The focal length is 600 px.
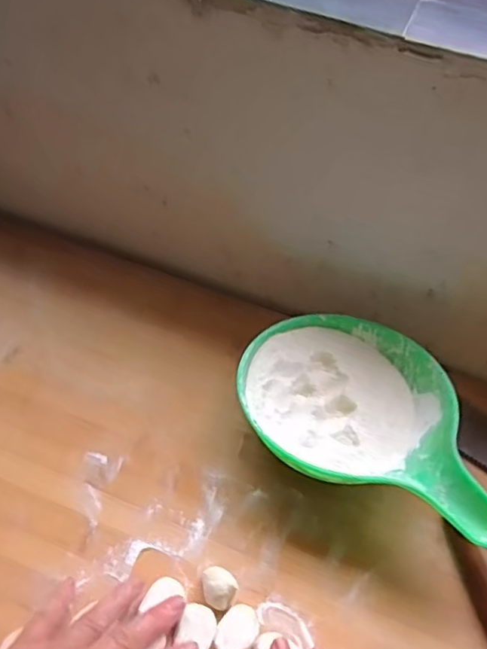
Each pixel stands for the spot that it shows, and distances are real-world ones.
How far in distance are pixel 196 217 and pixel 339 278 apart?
0.16 m

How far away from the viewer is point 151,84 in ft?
1.75

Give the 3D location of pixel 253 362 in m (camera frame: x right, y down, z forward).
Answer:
(0.008, 0.033, 0.515)

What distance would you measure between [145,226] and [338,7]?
0.923 feet

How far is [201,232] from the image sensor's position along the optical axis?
24.83 inches

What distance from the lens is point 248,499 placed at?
1.586 feet

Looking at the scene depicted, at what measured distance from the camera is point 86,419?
51.5cm

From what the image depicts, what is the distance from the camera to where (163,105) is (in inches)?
21.47

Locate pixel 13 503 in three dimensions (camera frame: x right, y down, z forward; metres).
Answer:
(-0.181, 0.141, 0.452)

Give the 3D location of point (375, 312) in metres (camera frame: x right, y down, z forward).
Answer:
(0.130, -0.011, 0.613)

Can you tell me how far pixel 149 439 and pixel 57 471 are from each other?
3.23 inches

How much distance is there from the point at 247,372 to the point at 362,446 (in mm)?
111

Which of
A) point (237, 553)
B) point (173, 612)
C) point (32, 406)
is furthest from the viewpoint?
point (32, 406)

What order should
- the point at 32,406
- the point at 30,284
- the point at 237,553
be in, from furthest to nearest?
the point at 30,284, the point at 32,406, the point at 237,553

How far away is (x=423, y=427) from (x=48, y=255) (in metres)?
0.41

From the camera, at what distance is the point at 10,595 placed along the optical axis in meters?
0.41

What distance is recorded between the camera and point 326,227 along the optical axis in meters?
0.57

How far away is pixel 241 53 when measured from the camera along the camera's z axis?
489 millimetres

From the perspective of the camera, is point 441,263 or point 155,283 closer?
point 441,263

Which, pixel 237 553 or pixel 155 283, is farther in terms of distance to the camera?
pixel 155 283

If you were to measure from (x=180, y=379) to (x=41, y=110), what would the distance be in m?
0.32

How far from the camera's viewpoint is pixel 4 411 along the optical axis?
0.51 meters
